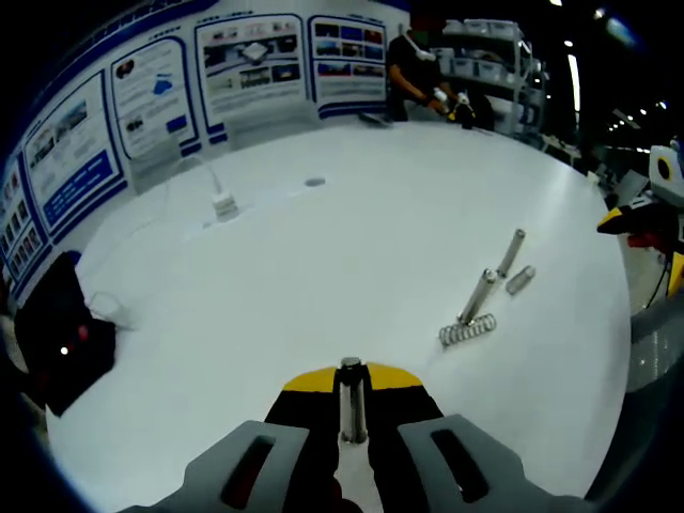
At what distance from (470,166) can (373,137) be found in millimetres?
382

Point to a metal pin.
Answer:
(350, 408)

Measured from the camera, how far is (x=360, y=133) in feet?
2.606

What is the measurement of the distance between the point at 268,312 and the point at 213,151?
196.3 cm

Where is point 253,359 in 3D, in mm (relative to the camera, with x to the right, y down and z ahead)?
(-74, 79, 161)

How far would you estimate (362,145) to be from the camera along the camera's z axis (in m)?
0.620

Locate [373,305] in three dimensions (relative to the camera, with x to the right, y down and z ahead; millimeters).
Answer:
(25, 38, 199)

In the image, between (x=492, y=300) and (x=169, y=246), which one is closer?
(x=492, y=300)

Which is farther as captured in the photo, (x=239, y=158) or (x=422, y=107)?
(x=422, y=107)

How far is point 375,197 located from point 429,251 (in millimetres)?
146

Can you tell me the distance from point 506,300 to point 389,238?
0.153 meters

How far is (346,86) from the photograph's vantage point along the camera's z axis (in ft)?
5.946

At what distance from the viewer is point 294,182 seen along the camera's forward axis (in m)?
0.419

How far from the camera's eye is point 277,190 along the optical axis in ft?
1.292

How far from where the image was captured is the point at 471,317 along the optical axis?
16.7cm

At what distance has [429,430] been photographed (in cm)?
5.0

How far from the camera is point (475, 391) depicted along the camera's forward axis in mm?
129
